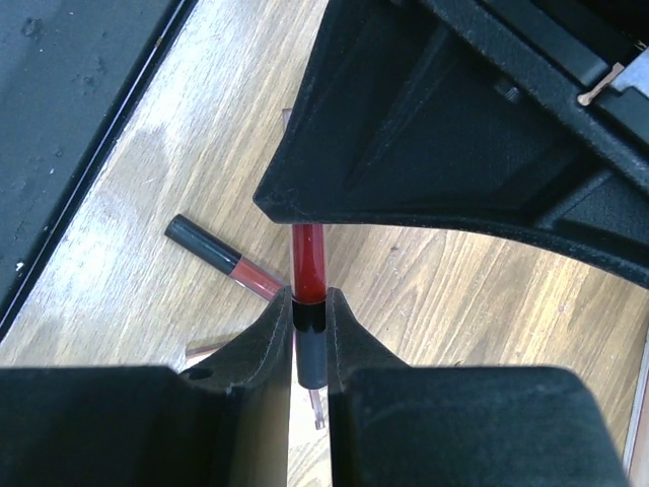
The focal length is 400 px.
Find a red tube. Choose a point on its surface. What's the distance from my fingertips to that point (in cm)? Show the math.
Where the fingertips would meet: pixel (310, 298), depth: about 14.9 cm
Red tube: pixel (309, 259), depth: about 13.3 cm
Ahead = object depth - fingertip depth = 13.3 - 14.9 = -1.6 cm
Right of the fingertips: about 0.0 cm
Down from the fingertips: about -1.5 cm
Total distance = sqrt(ahead^2 + right^2 + down^2) = sqrt((-1.6)^2 + 0.0^2 + (-1.5)^2) = 2.2 cm
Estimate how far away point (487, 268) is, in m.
0.263
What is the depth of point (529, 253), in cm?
27.1
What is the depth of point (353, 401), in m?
0.038
